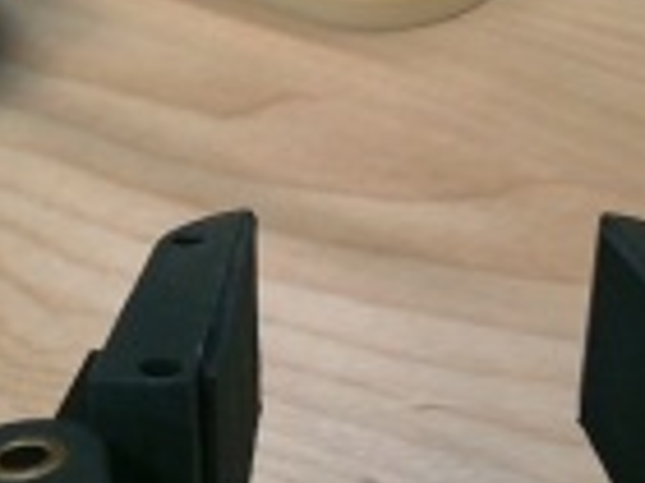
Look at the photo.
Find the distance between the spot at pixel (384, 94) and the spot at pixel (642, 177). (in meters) 0.054 meters
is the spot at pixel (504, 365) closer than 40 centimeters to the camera yep
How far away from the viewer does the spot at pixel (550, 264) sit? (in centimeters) 17.5 centimeters
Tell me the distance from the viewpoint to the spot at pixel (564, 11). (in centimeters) 22.0 centimeters
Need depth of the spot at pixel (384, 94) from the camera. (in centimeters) 20.5 centimeters
